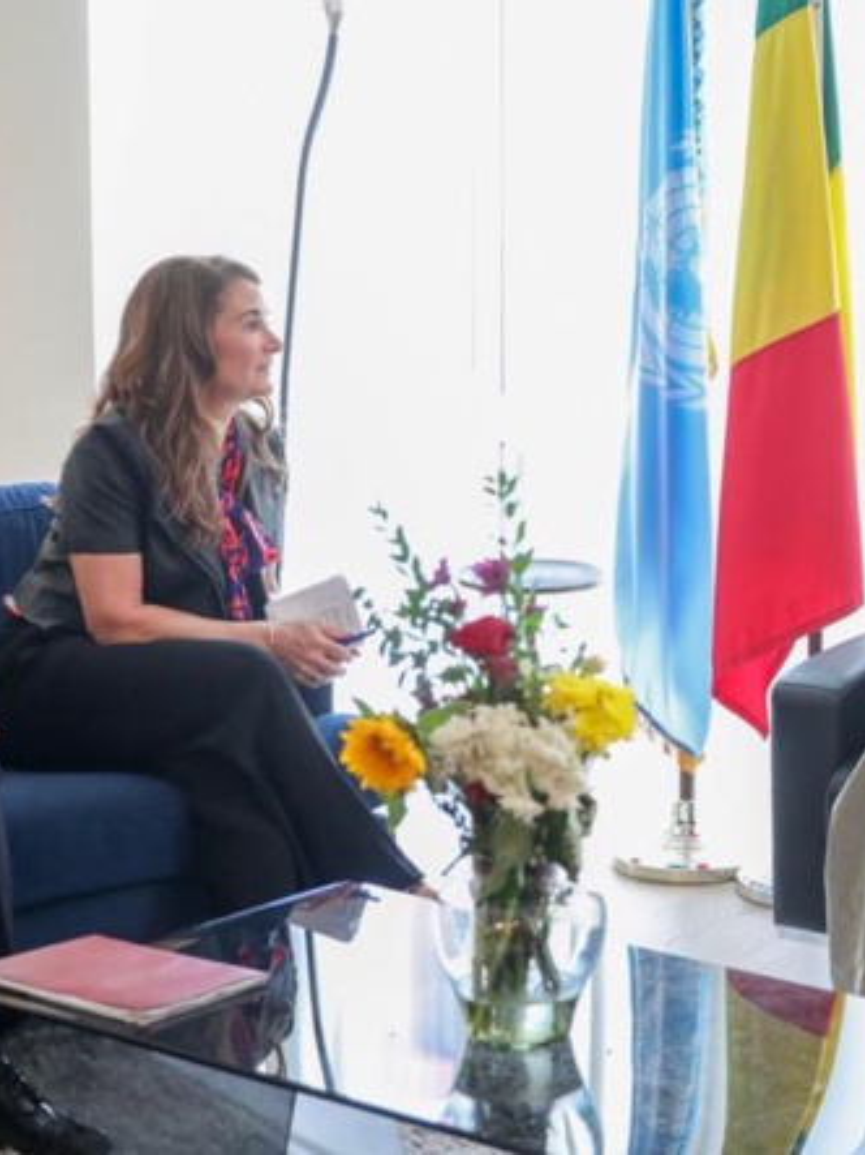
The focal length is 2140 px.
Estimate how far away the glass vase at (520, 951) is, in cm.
232.4
